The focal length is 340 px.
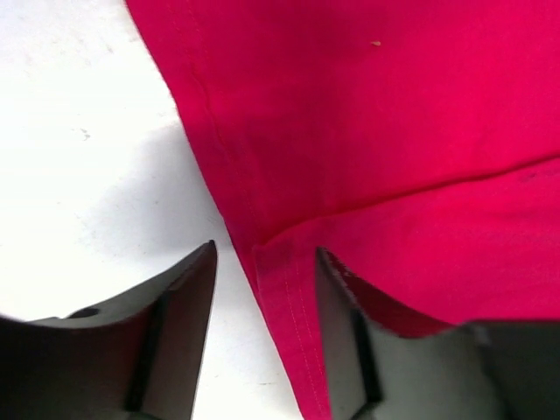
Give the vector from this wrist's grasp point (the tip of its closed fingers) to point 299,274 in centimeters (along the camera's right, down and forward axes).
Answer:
(1.7, 1.4, 2.6)

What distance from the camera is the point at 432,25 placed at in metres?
0.136

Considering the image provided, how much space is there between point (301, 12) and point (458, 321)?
18.0 centimetres

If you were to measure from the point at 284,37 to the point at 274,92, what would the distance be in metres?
0.021

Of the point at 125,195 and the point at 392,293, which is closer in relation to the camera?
the point at 125,195

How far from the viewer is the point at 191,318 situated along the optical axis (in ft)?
0.348

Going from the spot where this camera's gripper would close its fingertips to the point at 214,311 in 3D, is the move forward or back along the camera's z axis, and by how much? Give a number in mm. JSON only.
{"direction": "forward", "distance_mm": 33}

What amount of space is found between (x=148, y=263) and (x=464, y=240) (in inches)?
6.32

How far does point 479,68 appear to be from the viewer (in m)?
0.143

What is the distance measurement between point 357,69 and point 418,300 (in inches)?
4.91

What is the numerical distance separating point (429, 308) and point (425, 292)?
12 millimetres

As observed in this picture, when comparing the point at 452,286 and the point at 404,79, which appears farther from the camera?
the point at 452,286

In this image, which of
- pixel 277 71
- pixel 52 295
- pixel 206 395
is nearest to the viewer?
pixel 277 71

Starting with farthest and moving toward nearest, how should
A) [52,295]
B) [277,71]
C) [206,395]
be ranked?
[206,395]
[52,295]
[277,71]

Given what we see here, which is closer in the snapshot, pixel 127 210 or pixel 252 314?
pixel 127 210

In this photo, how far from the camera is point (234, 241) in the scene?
167mm

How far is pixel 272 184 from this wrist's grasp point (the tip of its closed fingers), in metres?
0.032

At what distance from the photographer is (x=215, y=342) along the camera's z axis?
19.1cm

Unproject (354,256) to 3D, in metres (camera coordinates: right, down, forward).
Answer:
(0.039, 0.023, 0.174)

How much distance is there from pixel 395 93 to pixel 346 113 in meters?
0.023

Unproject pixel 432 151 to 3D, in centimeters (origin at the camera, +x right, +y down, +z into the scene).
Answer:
(7.1, -2.8, 15.7)

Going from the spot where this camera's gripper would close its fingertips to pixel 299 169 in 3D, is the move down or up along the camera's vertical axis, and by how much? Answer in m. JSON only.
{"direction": "up", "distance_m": 0.037}

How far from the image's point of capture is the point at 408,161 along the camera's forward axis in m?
0.158

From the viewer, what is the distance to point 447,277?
7.18 inches

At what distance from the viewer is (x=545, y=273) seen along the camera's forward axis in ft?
0.610

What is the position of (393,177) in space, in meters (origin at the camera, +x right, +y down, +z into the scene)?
(0.054, -0.016, 0.160)

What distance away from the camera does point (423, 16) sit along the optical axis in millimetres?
134
